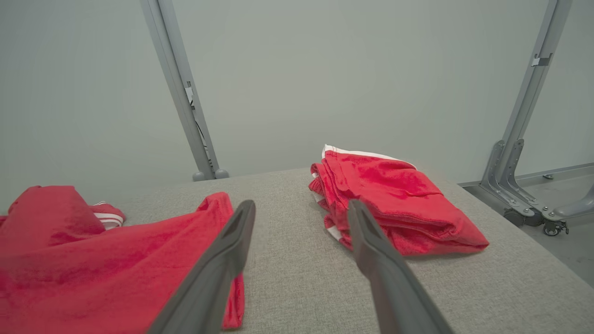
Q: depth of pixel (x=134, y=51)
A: Approximately 21.9 in.
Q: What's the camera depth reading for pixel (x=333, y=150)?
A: Approximately 12.6 in.
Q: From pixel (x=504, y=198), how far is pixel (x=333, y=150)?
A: Approximately 32.4 in.
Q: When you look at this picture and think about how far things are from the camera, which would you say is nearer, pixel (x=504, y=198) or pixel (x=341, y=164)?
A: Pixel (x=341, y=164).
